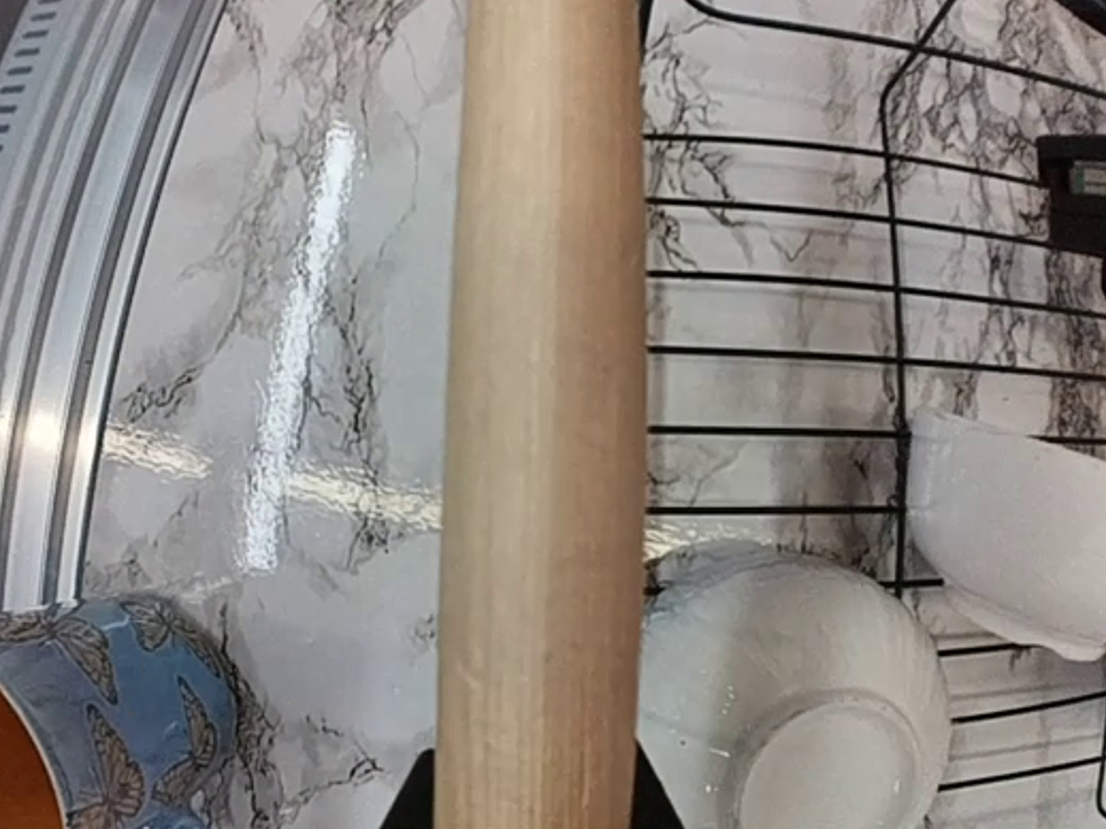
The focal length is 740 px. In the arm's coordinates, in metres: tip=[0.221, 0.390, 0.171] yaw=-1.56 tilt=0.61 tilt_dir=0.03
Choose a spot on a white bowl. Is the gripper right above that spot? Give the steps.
White bowl: pixel (1062, 548)
Going straight down, the gripper lands at: (520, 771)
Error right in the image ~ 0.132 m
Error up in the image ~ 0.022 m
Image right, in the arm's axes = (cos(yaw), sin(yaw)) = (cos(-1.56), sin(-1.56)) = (0.011, -1.000)
Image up, in the arm's axes = (-sin(yaw), cos(yaw)) = (1.000, 0.011)
Move = error right * image right + error up * image up = 0.132 * (0.011, -1.000) + 0.022 * (1.000, 0.011) = (0.023, -0.132) m
New position = tip + move = (0.221, 0.390) + (0.023, -0.132) = (0.244, 0.258) m
Distance to move = sqrt(0.023**2 + (-0.132)**2) = 0.134 m
Lined up (within 0.02 m)? 0.134 >= 0.02, so no
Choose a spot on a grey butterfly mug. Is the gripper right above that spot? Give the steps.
Grey butterfly mug: pixel (35, 740)
Going straight down, the gripper lands at: (520, 771)
Error right in the image ~ -0.115 m
Error up in the image ~ -0.022 m (measured parallel to the ground, though from here the point appears above the landing spot)
Image right, in the arm's axes = (cos(yaw), sin(yaw)) = (cos(-1.56), sin(-1.56)) = (0.011, -1.000)
Image up, in the arm's axes = (-sin(yaw), cos(yaw)) = (1.000, 0.011)
Move = error right * image right + error up * image up = -0.115 * (0.011, -1.000) + (-0.022) * (1.000, 0.011) = (-0.023, 0.115) m
New position = tip + move = (0.221, 0.390) + (-0.023, 0.115) = (0.198, 0.505) m
Distance to move = sqrt((-0.023)**2 + 0.115**2) = 0.117 m
Lined up (within 0.02 m)? 0.117 >= 0.02, so no
